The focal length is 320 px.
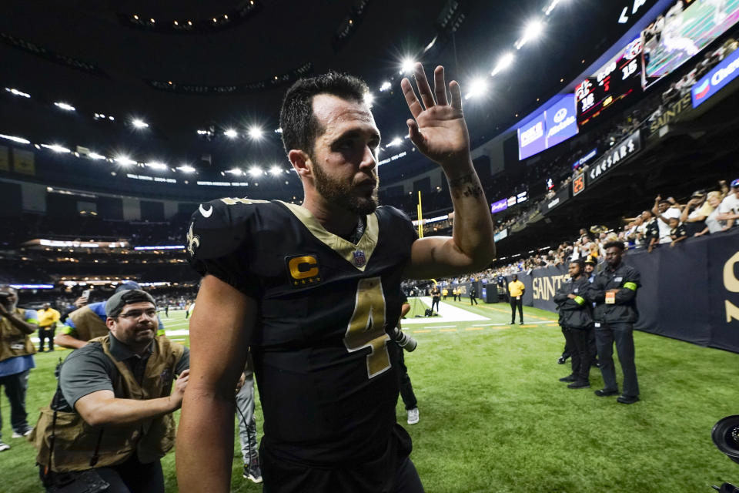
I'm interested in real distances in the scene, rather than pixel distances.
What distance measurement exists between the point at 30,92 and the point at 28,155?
74.2 ft

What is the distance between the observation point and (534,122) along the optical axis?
29.3 metres

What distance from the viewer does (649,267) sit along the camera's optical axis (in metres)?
8.73

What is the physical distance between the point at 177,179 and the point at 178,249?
12.8m

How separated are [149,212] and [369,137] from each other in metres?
72.5

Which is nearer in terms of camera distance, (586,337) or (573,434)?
(573,434)

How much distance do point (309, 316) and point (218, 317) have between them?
0.28 meters

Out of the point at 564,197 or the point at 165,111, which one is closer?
the point at 564,197

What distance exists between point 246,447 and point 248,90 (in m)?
26.8

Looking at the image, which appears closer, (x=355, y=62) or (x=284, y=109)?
(x=284, y=109)

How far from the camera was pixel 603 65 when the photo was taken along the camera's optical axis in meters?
22.0

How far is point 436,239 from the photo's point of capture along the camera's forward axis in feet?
5.21

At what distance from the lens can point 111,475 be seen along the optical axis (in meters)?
2.14

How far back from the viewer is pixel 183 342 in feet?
40.3

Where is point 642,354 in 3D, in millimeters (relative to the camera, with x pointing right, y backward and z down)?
(6044, -6992, 2396)

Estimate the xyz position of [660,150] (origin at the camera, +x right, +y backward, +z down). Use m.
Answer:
(13.30, -14.41, -4.37)

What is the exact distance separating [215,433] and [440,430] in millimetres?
4185

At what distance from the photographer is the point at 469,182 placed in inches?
52.7

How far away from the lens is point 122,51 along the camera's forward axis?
62.7ft

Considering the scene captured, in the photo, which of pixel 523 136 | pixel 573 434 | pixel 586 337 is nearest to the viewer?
pixel 573 434

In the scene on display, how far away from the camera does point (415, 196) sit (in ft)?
182

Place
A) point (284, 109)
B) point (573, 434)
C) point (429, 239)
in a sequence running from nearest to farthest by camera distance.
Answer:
point (284, 109), point (429, 239), point (573, 434)

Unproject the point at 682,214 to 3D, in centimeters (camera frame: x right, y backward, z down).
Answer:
(863, -871, -88)
